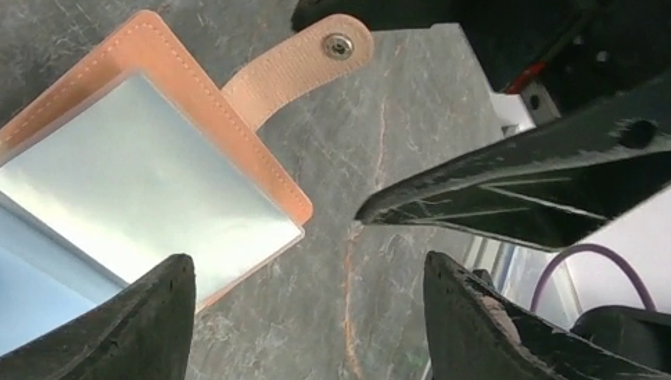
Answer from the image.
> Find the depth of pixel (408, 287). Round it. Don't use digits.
forty centimetres
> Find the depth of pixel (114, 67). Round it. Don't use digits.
seventeen centimetres
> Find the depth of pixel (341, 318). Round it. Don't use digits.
thirty-three centimetres
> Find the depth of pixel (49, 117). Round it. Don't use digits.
seventeen centimetres
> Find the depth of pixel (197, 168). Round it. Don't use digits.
nineteen centimetres
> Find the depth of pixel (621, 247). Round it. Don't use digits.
sixty-eight centimetres
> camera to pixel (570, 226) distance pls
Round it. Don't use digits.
twenty-one centimetres
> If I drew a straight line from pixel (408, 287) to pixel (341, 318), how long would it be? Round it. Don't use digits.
eight centimetres
